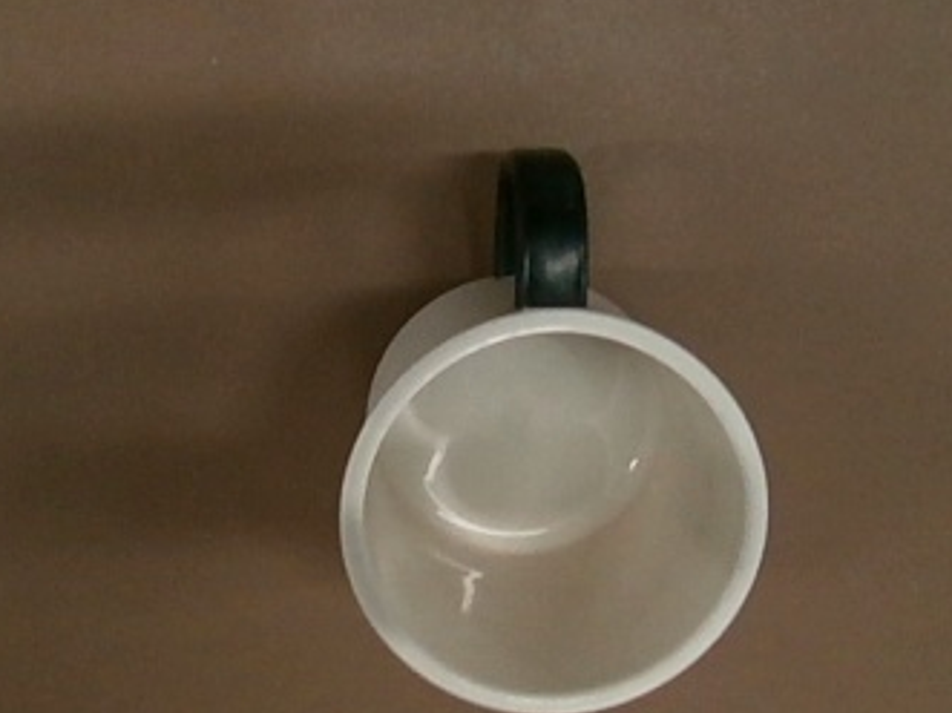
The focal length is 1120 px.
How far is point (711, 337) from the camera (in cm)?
32.6
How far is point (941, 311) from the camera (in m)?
0.323
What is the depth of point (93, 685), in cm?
35.5
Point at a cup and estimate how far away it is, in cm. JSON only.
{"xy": [553, 501], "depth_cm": 33.1}
